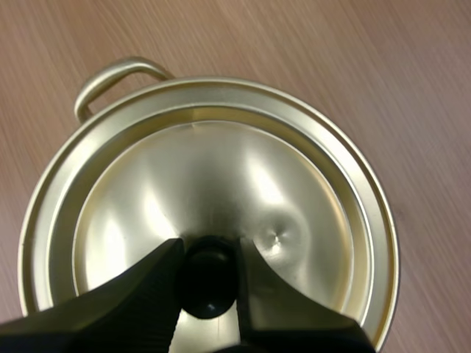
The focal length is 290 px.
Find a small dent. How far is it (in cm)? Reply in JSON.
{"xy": [276, 237], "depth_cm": 14.7}
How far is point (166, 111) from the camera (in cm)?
14.2
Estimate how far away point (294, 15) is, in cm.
21.7
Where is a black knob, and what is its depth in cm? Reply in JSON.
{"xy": [208, 290], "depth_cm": 11.3}
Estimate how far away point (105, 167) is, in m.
0.15
